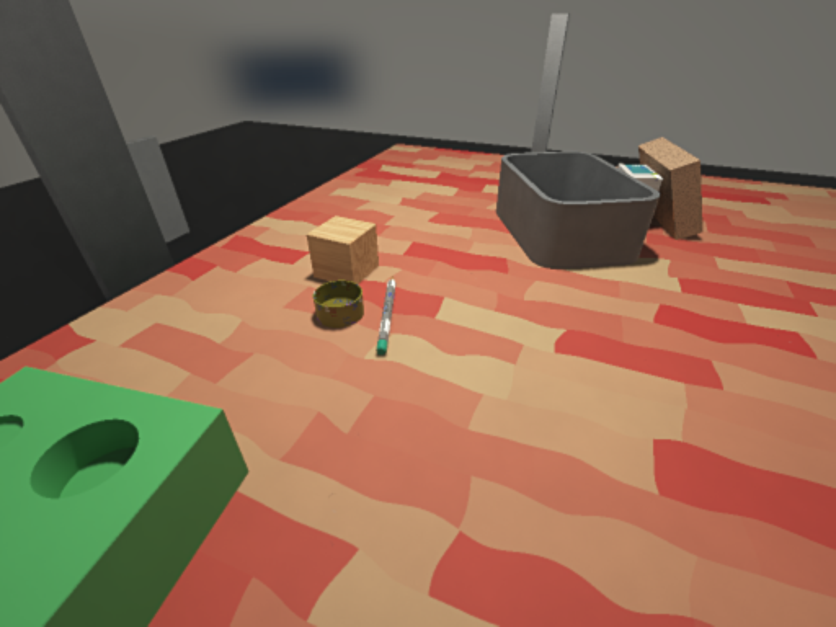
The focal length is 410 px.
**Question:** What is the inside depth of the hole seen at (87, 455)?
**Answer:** ~2.3 cm

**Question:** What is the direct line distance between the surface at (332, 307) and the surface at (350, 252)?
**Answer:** ~6.8 cm

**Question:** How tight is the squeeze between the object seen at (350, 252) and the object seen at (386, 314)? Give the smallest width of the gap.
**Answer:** ~2.7 cm

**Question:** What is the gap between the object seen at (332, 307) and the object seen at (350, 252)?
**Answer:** ~2.2 cm

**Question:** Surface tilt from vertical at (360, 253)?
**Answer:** ~0 degrees

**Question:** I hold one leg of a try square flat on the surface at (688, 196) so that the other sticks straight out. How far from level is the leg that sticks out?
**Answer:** ~0 degrees

